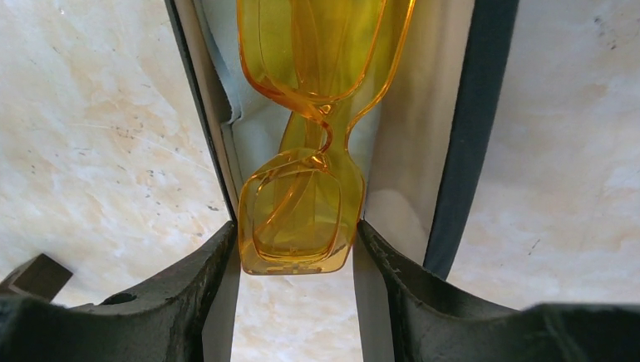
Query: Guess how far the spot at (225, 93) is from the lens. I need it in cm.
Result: About 11.7 centimetres.
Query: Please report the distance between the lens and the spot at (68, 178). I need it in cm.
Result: About 21.5 centimetres.
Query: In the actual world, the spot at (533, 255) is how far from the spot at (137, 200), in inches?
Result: About 9.0 inches.
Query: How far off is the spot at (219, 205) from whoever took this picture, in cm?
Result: About 20.7 centimetres.
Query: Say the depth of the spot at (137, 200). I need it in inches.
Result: About 8.6 inches.
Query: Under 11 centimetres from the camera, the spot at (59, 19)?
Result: No.
